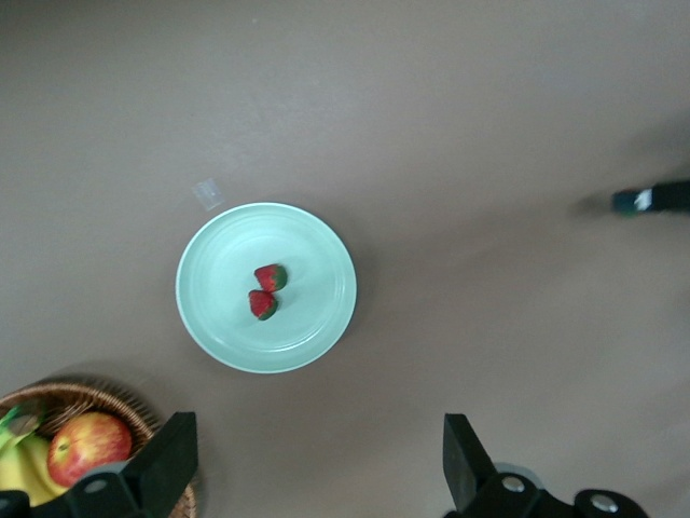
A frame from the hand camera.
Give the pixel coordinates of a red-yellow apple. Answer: (90, 449)
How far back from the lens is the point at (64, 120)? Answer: 0.426 meters
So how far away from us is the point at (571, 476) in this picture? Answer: 0.603 meters
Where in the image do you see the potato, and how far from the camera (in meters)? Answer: potato not visible
